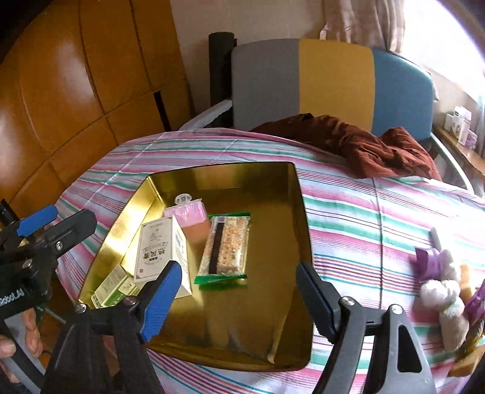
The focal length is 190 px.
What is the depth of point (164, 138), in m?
0.604
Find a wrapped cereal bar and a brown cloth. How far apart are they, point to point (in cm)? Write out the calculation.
Wrapped cereal bar: at (226, 248), depth ≈ 22.4 cm
Brown cloth: at (373, 145), depth ≈ 30.1 cm
Gap across the image ≈ 35.4 cm
Depth gap = 30.1 − 22.4 = 7.7 cm
Distance = √(gap across the image² + depth gap²) = √(35.4² + 7.7²) = 36.2 cm
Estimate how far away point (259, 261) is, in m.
0.231
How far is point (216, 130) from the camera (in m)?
0.543
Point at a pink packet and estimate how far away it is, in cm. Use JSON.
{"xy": [189, 215], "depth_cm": 27.0}
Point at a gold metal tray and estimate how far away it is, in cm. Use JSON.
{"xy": [273, 342], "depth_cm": 15.9}
